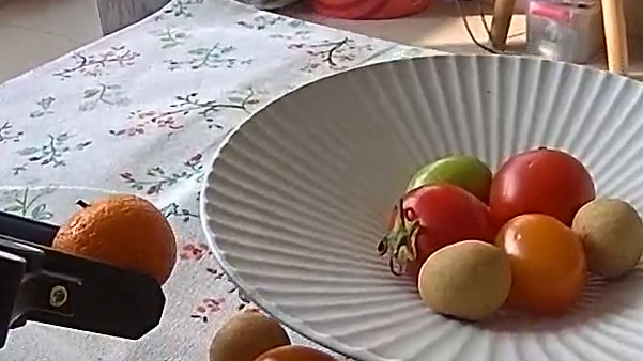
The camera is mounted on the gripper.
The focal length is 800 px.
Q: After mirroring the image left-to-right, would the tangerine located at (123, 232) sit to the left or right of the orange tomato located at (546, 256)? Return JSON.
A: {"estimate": "right"}
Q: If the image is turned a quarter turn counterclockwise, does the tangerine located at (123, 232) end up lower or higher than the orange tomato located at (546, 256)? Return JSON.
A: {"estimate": "lower"}
